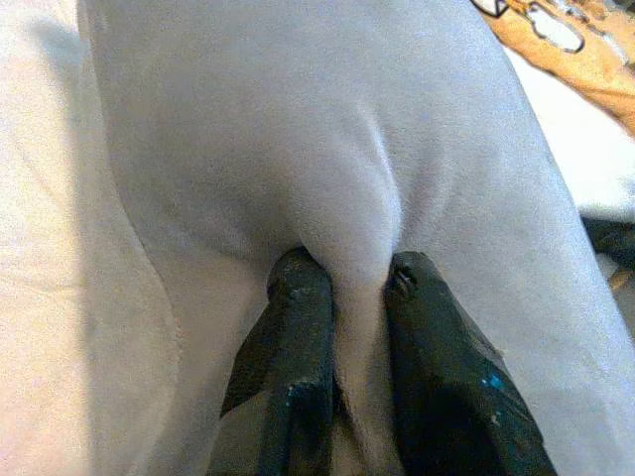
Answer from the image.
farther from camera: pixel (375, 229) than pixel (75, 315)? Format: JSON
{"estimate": false}
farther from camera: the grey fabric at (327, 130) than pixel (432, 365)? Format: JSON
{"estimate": true}
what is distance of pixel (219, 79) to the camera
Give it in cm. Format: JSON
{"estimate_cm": 9.7}
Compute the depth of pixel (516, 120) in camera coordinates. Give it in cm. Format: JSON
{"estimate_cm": 11.8}
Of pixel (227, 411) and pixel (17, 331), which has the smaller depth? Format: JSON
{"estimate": "pixel (227, 411)"}
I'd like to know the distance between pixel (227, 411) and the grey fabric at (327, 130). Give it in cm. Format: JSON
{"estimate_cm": 5.9}
